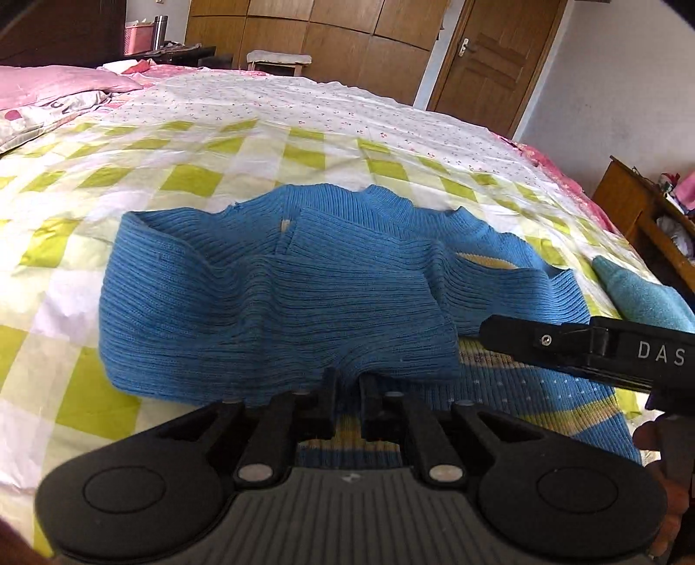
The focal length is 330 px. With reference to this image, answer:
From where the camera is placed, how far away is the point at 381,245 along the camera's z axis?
0.26m

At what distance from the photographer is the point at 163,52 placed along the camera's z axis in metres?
0.87

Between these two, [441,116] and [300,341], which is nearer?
[300,341]

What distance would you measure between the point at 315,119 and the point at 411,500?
0.64 meters

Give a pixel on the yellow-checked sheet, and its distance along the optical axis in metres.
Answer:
(196, 178), 0.283 metres

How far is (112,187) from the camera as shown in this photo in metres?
0.24

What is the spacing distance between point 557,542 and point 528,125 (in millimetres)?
3410

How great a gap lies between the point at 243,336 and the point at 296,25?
7.367 feet

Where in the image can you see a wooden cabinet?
(630, 196)

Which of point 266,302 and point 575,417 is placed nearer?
point 266,302

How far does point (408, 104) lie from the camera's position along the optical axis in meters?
1.96

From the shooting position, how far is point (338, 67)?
172.8 centimetres

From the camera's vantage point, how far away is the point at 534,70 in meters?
2.04

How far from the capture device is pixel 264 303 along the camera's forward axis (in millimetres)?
170

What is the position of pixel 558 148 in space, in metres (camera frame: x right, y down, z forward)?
(1.744, -1.284, 2.074)

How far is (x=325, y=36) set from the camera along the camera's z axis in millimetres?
1563

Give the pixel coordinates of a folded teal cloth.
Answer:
(643,296)

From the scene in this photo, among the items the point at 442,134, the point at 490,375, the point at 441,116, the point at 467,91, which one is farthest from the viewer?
the point at 467,91

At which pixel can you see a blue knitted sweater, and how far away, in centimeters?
(304, 261), 19.5 centimeters

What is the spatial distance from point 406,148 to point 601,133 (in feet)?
7.35

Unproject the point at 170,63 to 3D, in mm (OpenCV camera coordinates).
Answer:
(-740, -987, 909)
